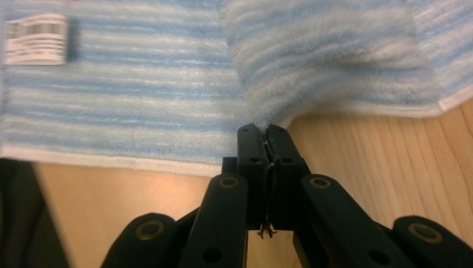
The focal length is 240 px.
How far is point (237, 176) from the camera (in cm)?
7.6
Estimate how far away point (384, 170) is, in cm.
15.1
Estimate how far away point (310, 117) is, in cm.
14.6
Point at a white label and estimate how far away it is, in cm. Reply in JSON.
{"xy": [37, 32], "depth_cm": 14.8}
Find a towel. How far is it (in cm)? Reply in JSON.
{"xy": [184, 69], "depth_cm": 14.3}
